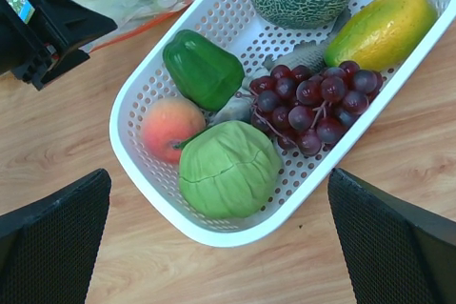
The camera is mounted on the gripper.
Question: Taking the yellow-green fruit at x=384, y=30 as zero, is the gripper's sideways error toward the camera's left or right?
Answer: Left

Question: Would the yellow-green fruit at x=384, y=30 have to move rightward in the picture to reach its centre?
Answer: No

